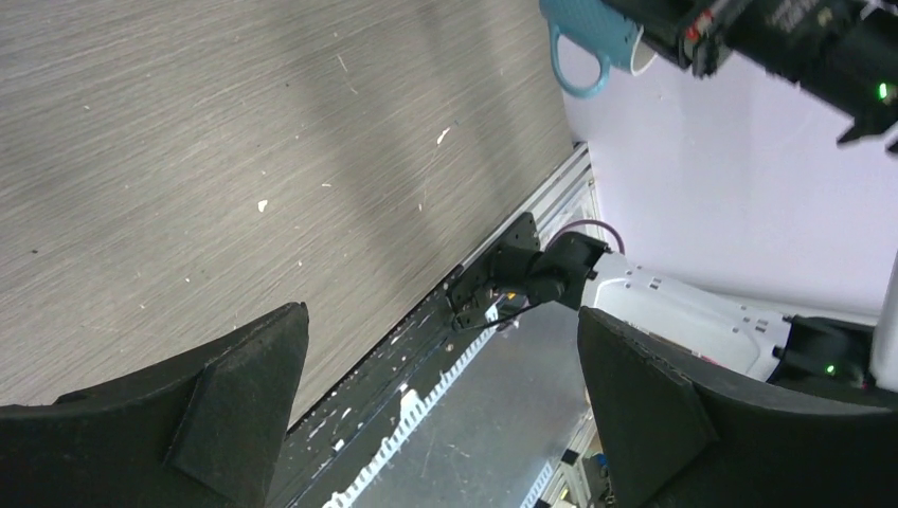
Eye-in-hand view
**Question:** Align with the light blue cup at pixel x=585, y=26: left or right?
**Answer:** The answer is right.

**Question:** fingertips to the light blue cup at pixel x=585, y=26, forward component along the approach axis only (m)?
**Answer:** I'd say 0.303 m.

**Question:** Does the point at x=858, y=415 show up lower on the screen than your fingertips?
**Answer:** Yes.

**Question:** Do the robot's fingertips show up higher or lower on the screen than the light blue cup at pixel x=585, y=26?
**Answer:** In the image, the robot's fingertips appear lower than the light blue cup at pixel x=585, y=26.

